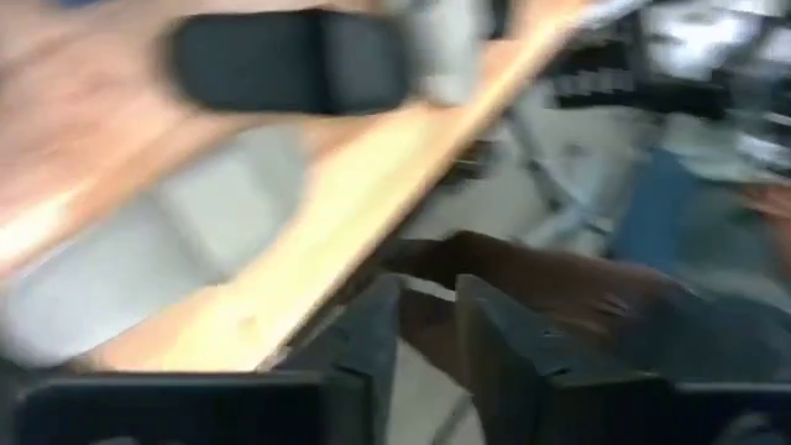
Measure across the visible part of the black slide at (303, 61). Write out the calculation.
Real size ~ 21.1 cm
Edge pixels: (169, 61), (407, 61)
Apparent size = 407 - 169 = 238 px
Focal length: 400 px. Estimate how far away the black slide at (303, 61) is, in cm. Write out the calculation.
Distance from the camera = focal length * real size / apparent size = 400 * 21.1 / 238 = 35.5 cm
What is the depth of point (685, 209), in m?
1.722
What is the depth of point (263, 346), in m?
0.426
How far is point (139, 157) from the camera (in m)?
0.322
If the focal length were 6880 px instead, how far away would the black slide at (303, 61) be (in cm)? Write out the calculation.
Distance from the camera = focal length * real size / apparent size = 6880 * 21.1 / 238 = 609.9 cm
